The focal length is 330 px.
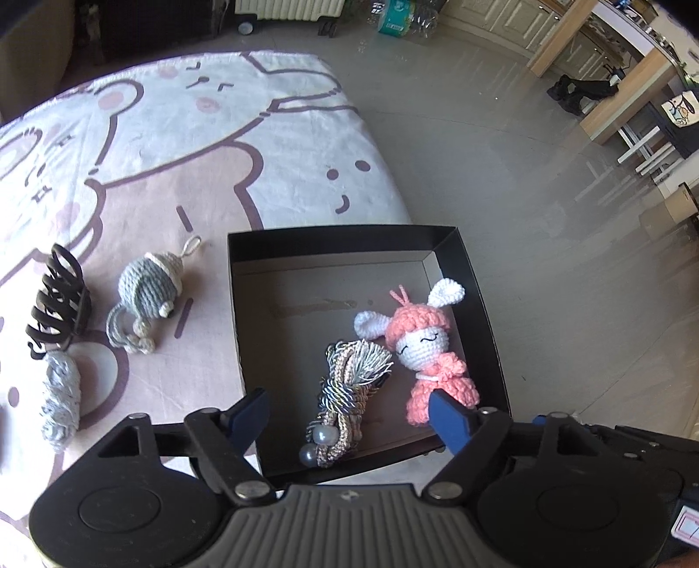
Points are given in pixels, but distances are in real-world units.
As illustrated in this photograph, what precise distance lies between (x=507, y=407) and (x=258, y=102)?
457mm

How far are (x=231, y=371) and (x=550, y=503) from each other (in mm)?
247

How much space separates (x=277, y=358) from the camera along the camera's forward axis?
265mm

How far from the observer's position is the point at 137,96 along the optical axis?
0.317m

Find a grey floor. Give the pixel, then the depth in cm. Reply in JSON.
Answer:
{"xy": [502, 152], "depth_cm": 75.3}

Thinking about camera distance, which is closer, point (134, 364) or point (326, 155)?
point (134, 364)

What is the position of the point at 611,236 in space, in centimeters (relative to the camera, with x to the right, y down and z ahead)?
(90.1, -28.3, 82.9)

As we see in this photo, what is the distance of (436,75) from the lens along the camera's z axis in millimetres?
824

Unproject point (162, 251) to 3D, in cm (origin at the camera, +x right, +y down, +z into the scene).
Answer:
(-17.4, -6.2, 26.6)

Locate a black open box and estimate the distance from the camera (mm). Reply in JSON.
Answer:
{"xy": [470, 282], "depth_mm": 270}

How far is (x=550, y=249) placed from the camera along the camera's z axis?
67.3 cm

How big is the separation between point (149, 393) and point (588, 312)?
868 mm

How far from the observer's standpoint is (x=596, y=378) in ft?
1.944

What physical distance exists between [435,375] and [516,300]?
1.404ft

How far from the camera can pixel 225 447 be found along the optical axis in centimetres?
7.7

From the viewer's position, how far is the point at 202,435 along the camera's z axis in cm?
8.1

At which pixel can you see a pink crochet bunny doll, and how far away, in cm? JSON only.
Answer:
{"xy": [426, 340], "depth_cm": 25.3}

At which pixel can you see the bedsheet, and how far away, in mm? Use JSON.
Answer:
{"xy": [183, 144], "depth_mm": 308}

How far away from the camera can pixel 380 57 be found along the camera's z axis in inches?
30.69

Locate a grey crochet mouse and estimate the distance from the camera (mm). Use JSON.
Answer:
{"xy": [146, 296], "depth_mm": 212}

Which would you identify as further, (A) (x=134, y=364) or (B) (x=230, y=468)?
(A) (x=134, y=364)
